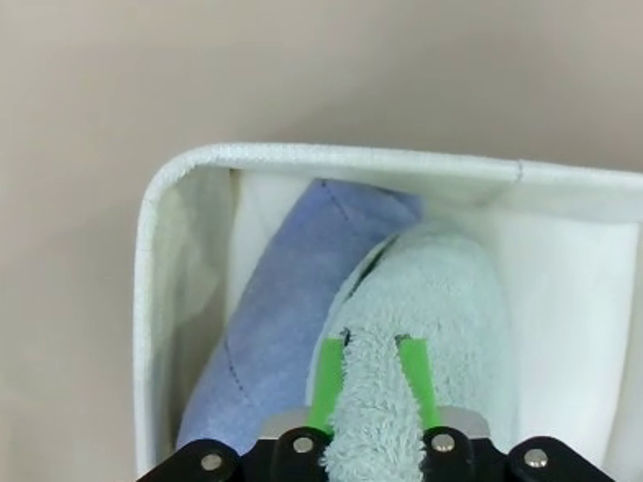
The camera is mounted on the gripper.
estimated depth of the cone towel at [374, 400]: 11.5 cm
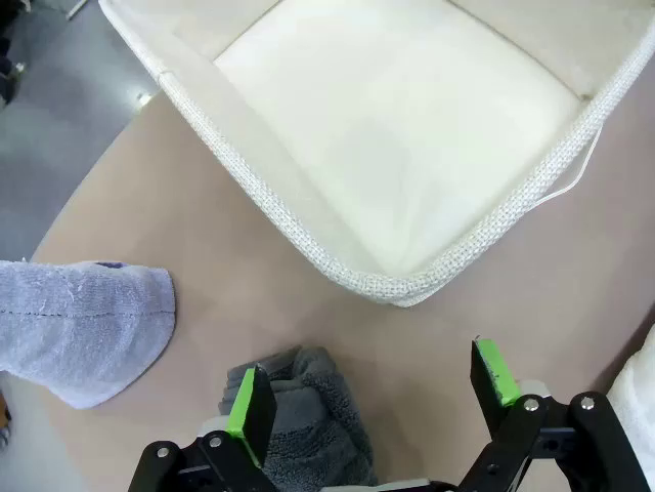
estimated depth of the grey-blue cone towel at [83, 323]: 18.9 cm
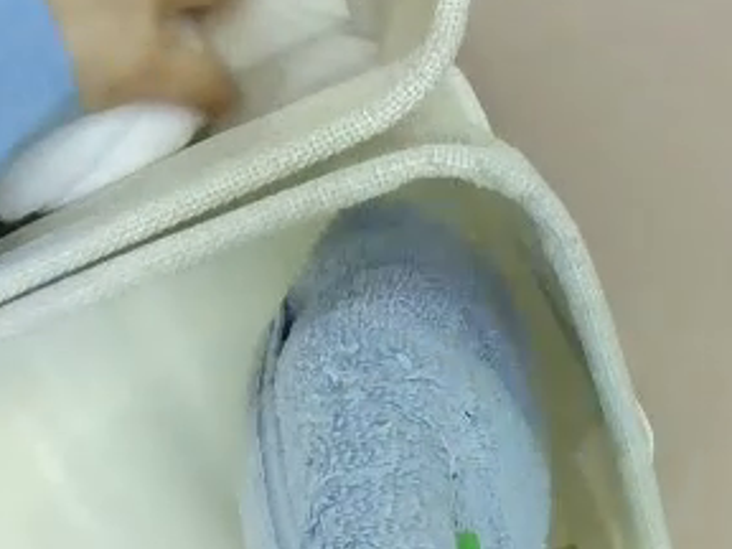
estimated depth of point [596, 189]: 32.6 cm
